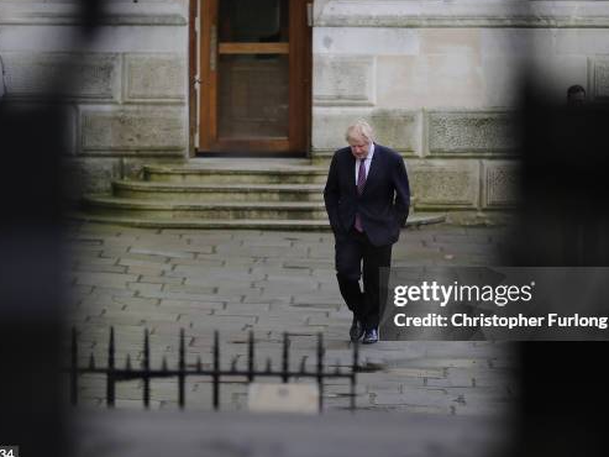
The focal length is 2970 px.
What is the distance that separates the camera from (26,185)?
4696 millimetres

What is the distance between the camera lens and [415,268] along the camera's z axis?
978 inches

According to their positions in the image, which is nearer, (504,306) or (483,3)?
(504,306)

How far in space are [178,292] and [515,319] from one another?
58.4ft

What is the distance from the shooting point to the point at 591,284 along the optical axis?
4749 mm

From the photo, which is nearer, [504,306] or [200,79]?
[504,306]

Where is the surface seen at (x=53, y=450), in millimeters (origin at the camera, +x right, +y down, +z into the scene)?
(-426, 377, 5045)

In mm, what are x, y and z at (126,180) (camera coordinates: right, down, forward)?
(-1725, -461, 28800)

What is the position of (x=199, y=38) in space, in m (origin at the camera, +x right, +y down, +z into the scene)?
(-1.07, -1.93, 30.28)

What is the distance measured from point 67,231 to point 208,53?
84.5 feet

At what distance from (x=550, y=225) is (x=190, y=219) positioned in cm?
2325

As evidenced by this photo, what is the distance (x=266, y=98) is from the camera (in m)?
30.8

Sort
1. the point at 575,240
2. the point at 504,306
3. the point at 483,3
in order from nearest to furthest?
the point at 575,240 → the point at 504,306 → the point at 483,3

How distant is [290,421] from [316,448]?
0.31m

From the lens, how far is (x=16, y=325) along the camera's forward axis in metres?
4.90

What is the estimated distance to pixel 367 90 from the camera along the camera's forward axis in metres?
29.1

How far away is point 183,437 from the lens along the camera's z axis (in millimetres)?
5467

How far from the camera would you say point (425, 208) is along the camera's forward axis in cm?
2923

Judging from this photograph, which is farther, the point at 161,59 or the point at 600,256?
the point at 161,59

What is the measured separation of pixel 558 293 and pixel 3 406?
0.96m

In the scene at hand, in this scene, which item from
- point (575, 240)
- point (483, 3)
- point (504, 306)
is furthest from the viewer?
point (483, 3)

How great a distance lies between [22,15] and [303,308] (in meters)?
8.05

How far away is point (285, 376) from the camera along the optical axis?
40.2ft
